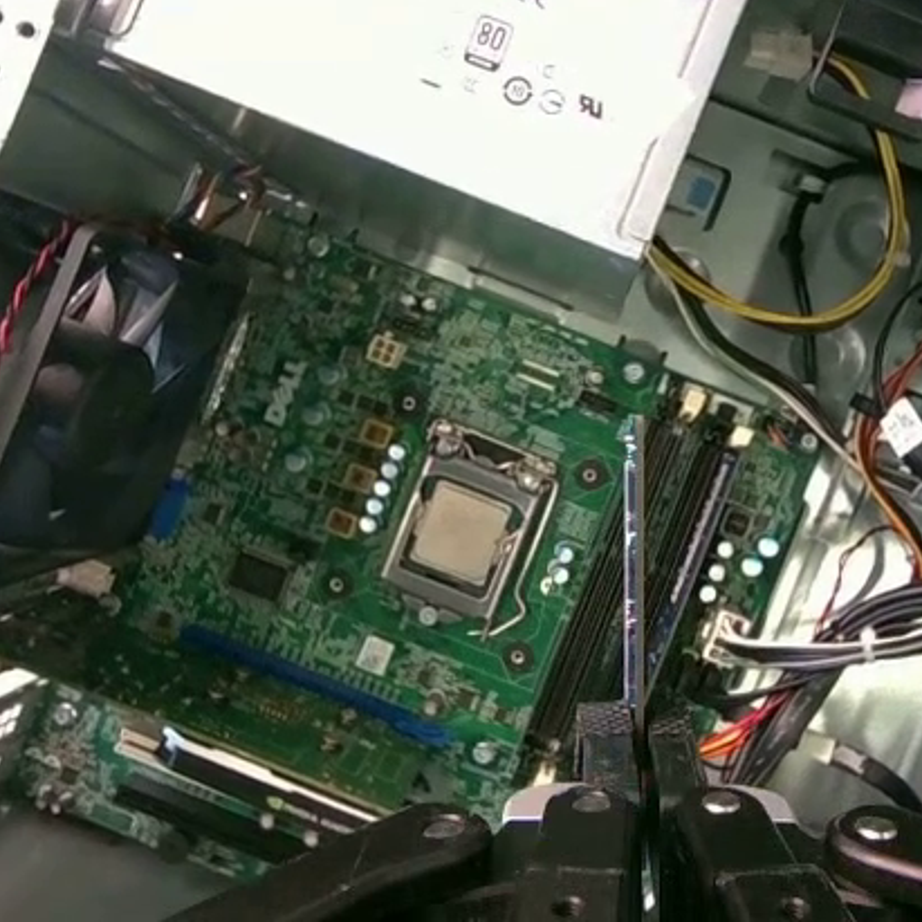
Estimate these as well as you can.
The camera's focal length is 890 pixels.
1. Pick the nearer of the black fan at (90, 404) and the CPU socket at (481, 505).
The black fan
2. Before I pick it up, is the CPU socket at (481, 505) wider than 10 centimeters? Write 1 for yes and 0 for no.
0
